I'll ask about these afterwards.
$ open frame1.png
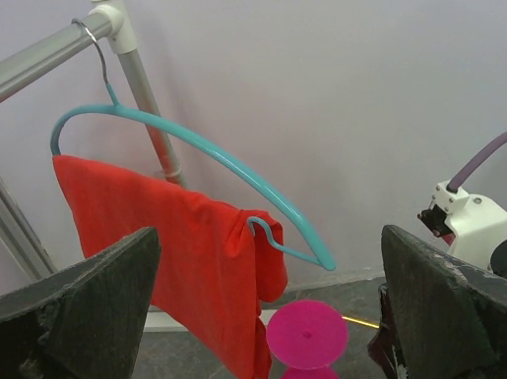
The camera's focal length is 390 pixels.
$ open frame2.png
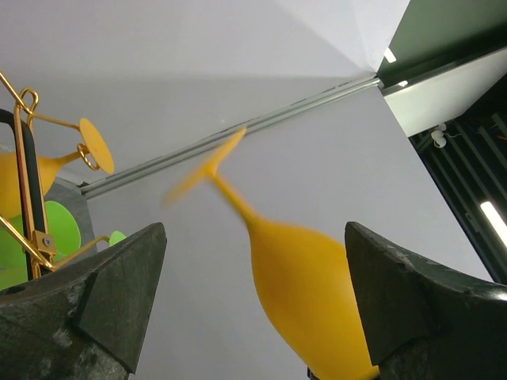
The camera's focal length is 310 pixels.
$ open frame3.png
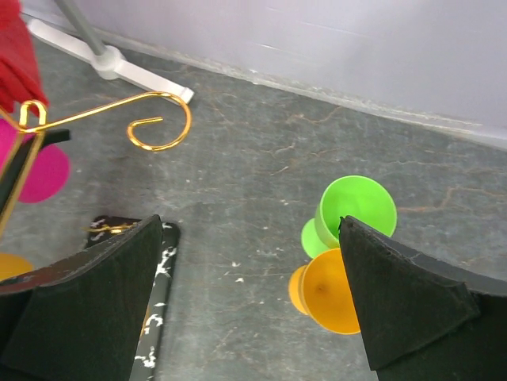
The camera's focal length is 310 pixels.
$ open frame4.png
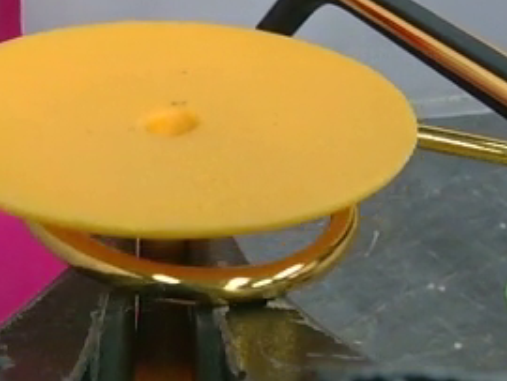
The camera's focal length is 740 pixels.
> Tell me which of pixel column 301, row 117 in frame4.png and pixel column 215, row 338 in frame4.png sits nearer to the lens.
pixel column 215, row 338 in frame4.png
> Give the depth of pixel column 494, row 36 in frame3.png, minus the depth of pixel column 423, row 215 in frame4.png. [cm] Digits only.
-22.3
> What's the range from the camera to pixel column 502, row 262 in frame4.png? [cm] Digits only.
57.5
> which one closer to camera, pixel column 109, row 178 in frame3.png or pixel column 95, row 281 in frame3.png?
pixel column 95, row 281 in frame3.png
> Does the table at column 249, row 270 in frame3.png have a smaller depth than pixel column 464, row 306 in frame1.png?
no
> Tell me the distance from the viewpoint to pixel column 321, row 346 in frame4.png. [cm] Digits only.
8.3
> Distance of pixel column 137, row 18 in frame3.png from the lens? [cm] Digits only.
54.4
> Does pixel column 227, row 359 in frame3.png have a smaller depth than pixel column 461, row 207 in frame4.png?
yes
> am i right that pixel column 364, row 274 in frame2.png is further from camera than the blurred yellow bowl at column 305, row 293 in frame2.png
no
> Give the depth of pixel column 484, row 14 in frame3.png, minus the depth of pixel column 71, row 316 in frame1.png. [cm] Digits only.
27.7
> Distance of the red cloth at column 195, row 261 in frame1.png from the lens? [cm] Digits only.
38.1
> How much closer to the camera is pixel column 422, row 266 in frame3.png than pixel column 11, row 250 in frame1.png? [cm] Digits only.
52.7
